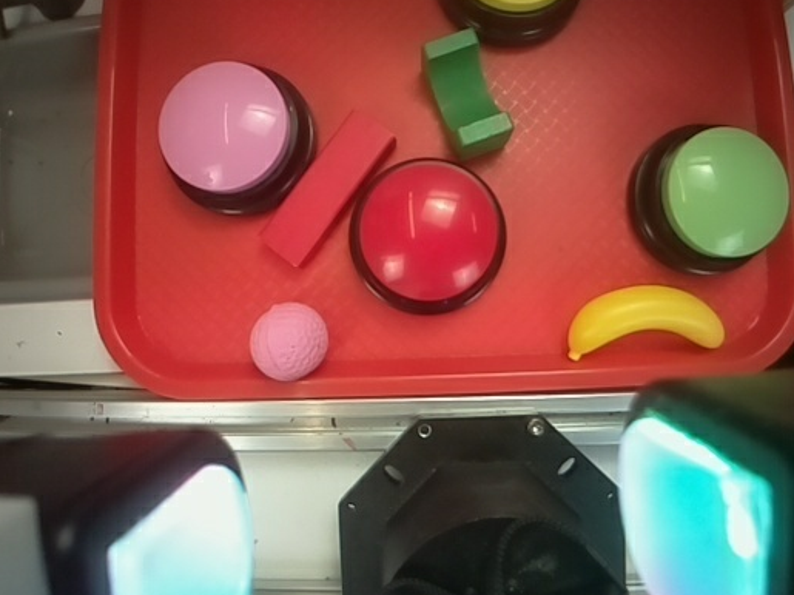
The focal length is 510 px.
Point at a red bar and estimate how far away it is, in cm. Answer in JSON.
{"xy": [329, 188], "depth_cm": 30.3}
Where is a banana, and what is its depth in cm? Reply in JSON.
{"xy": [645, 319], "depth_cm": 28.6}
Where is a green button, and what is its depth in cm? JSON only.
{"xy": [713, 194], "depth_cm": 27.4}
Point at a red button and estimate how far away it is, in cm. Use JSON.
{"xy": [427, 231], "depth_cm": 28.3}
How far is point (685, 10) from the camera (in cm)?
32.1
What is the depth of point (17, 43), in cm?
33.9
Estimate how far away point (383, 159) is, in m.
0.310
